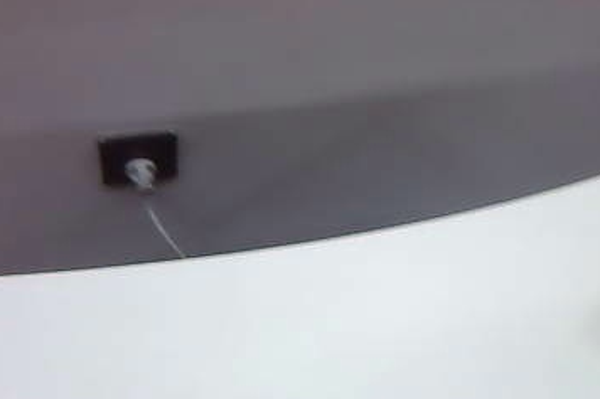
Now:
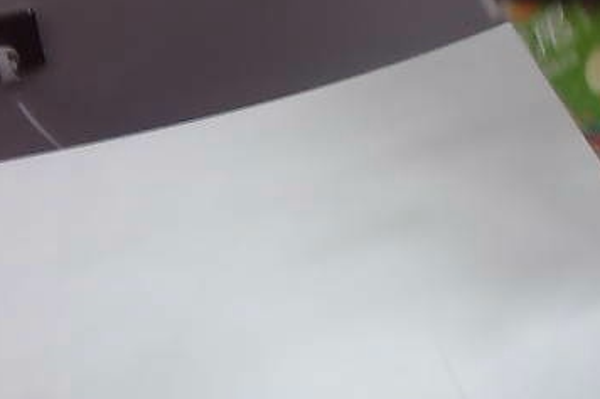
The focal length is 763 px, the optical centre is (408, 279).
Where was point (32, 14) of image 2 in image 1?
[175, 135]
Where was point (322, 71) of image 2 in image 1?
[415, 200]
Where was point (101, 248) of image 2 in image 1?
[233, 343]
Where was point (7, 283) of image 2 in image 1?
[151, 367]
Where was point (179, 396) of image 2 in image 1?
out of view
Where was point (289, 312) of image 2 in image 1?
out of view
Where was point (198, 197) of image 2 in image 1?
[318, 306]
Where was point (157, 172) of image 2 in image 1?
[286, 281]
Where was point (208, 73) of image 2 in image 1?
[313, 194]
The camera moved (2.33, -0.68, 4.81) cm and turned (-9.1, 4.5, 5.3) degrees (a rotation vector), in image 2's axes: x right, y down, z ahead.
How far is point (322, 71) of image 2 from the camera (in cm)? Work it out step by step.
In image 1: (415, 200)
Lens distortion: small
Without the rotation = (415, 200) rotated by (9.1, -4.5, -5.3) degrees = (341, 77)
Parallax in x = 341 − 322 = 19 px
Pixels from centre = 341 − 408 = -67 px
Depth = (focal length × move right − pixels from centre × move ahead) / parallax = (763 × 2.33 − (-67) × 4.81) / 19 = (1777.79 − (-322.27)) / 19 = 2100.06 / 19 = 110.5 cm
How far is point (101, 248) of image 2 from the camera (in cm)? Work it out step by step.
In image 1: (233, 343)
Lens distortion: small
Without the rotation = (233, 343) rotated by (9.1, -4.5, -5.3) degrees = (170, 241)
Parallax in x = 170 − 101 = 69 px
Pixels from centre = 170 − 408 = -238 px
Depth = (focal length × move right − pixels from centre × move ahead) / parallax = (763 × 2.33 − (-238) × 4.81) / 69 = (1777.79 − (-1144.78)) / 69 = 2922.57 / 69 = 42.4 cm
